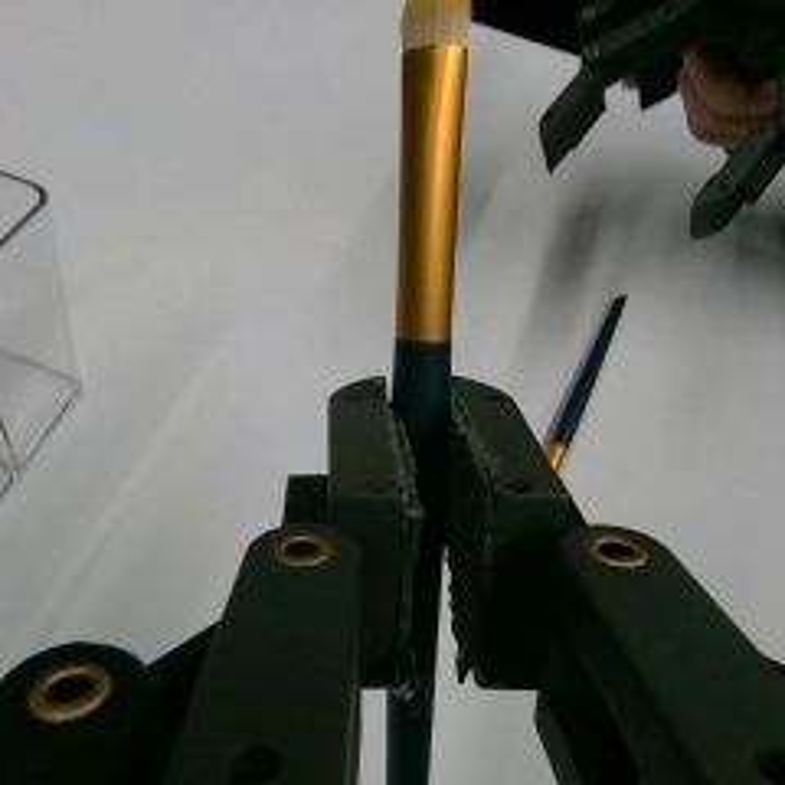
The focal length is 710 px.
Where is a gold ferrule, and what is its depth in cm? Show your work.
Location: (433, 63)
Edge pixels: (427, 339), (435, 48)
Apparent span = sqrt((435 - 427)^2 + (339 - 48)^2) = 291 px
True span: about 3.6 cm
Distance from the camera = focal length * true span / apparent span = 710 * 3.6 / 291 = 8.8 cm
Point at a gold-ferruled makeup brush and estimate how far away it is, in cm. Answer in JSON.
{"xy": [407, 714], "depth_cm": 9.9}
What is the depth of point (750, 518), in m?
0.280
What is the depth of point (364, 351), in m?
0.295
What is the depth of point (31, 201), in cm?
19.6
